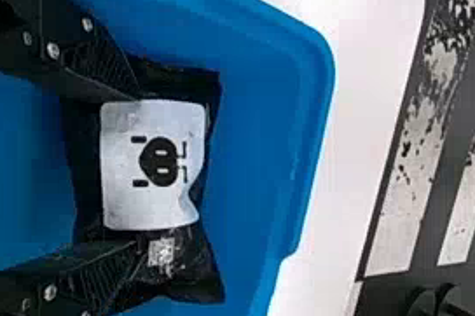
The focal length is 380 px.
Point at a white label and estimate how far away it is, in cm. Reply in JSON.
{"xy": [152, 133], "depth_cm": 18.3}
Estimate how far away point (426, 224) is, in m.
2.065
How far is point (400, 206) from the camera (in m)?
1.856
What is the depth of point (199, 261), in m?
0.210
